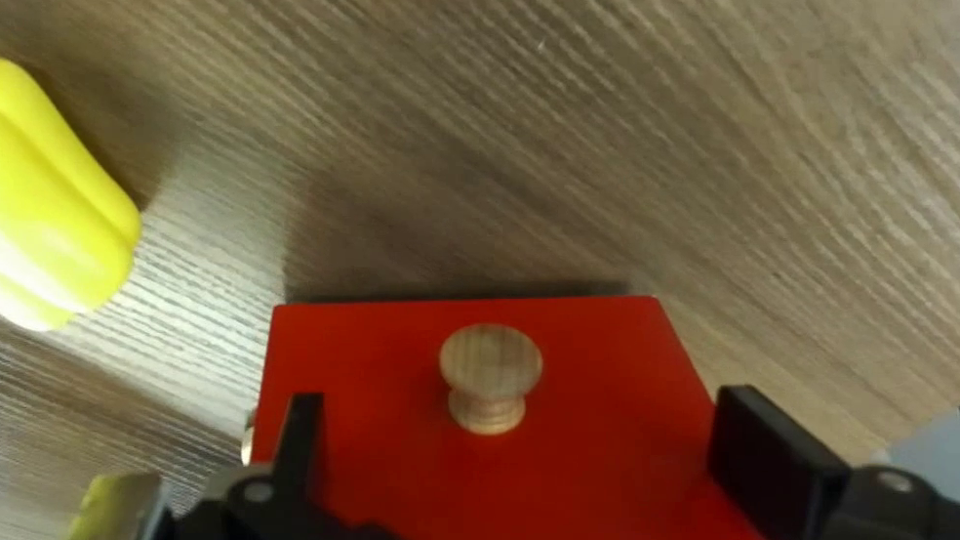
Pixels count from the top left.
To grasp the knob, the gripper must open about 2cm.
